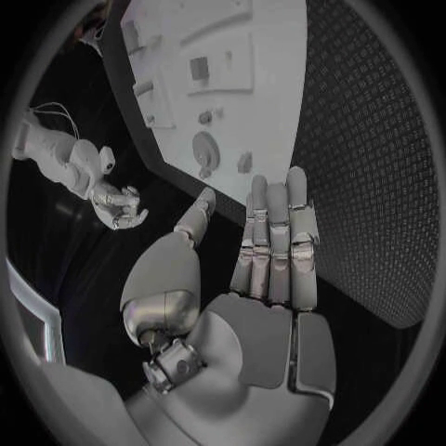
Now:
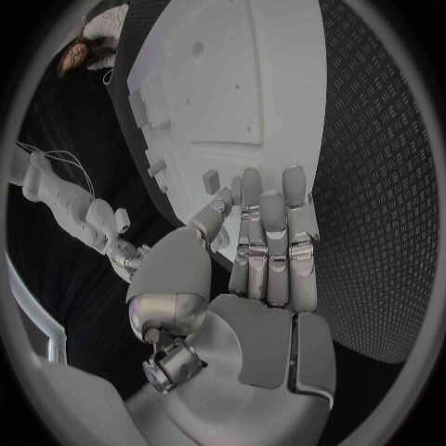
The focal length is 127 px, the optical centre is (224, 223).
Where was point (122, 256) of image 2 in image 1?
[103, 193]
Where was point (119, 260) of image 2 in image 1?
[101, 199]
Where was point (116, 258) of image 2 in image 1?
[98, 198]
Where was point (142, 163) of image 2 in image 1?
[130, 111]
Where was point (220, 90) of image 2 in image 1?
out of view
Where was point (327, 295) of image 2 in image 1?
[335, 214]
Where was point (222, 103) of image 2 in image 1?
out of view
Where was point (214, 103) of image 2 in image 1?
out of view
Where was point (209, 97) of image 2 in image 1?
out of view
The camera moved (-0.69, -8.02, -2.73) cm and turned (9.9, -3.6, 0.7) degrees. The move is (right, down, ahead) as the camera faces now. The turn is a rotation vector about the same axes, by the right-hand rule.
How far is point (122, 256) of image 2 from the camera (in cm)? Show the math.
In image 1: (103, 193)
Lens distortion: too large to triangulate
Estimated depth ≈ 25.6 cm
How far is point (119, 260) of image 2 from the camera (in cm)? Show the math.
In image 1: (101, 199)
Lens distortion: too large to triangulate
Estimated depth ≈ 25.4 cm
